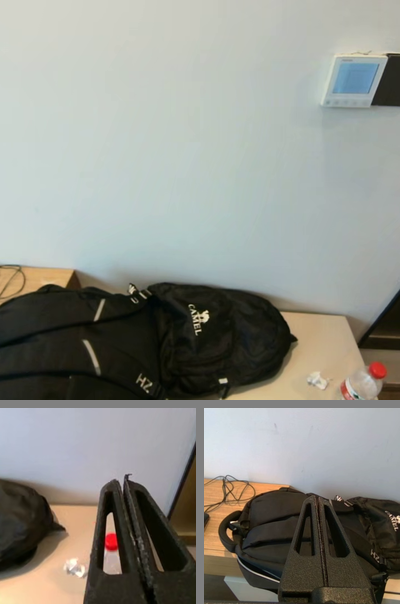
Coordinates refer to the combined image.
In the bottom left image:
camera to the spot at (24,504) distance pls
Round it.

It's roughly 0.69 meters from the lens.

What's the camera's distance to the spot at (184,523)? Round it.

Roughly 0.98 meters.

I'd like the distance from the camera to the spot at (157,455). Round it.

Depth: 0.70 meters.

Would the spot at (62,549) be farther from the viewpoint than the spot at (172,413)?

Yes

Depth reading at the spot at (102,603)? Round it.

0.08 meters, roughly.

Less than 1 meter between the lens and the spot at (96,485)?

Yes

